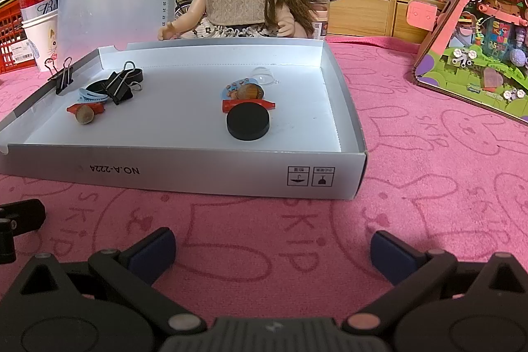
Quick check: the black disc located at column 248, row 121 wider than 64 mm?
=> No.
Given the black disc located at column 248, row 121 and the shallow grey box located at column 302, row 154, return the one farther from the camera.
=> The black disc.
